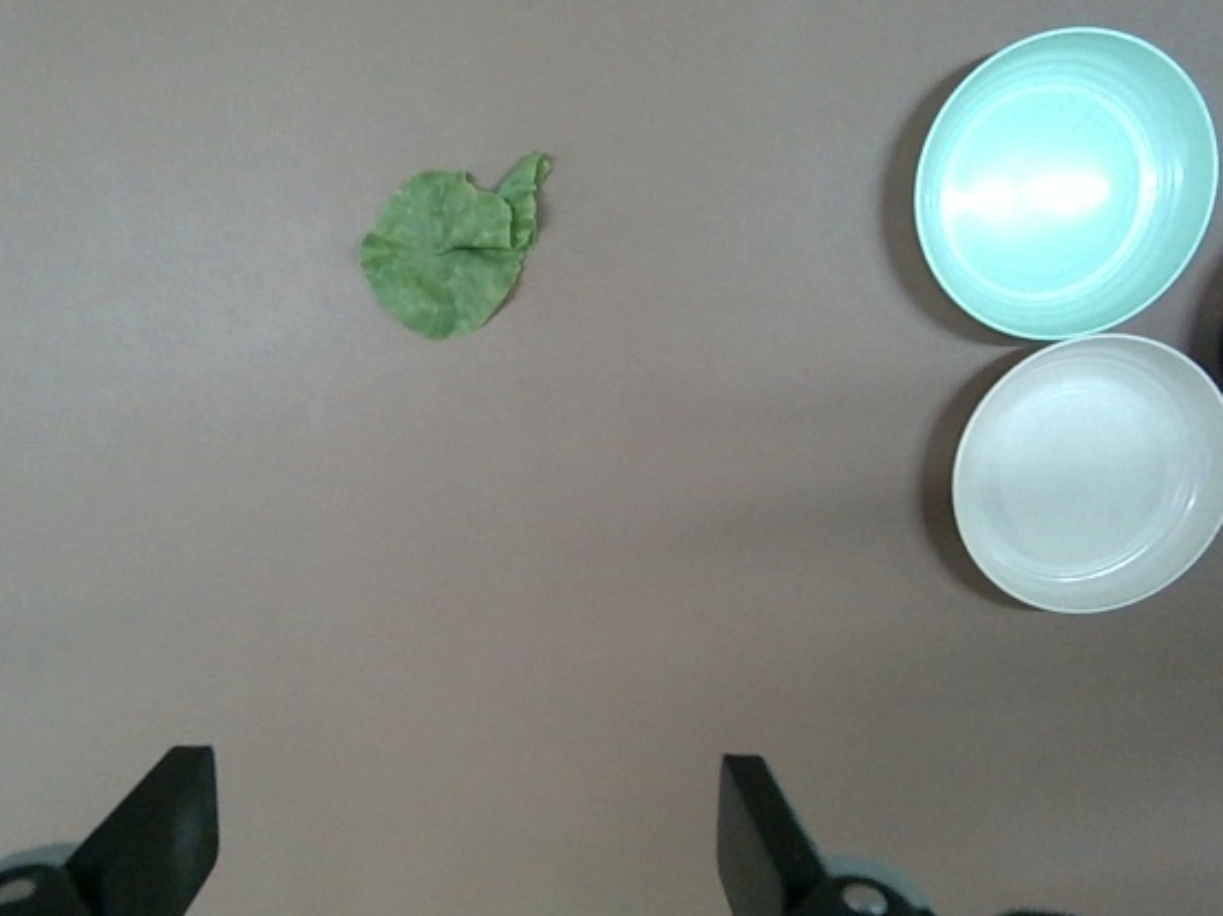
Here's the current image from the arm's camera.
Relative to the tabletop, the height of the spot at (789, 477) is 0.0 cm.
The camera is 61.3 cm above the tabletop.
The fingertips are 46.1 cm off the tabletop.
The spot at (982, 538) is 1.6 cm above the tabletop.
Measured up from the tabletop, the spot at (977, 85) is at 1.7 cm.
